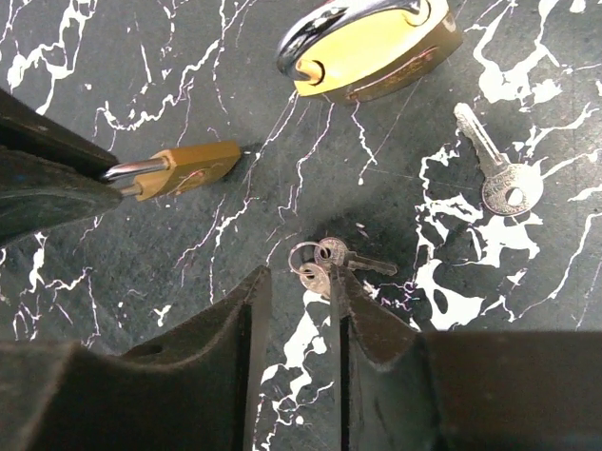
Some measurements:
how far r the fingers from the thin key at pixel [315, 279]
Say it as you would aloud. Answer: three centimetres
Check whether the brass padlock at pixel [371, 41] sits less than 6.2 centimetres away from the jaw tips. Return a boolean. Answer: false
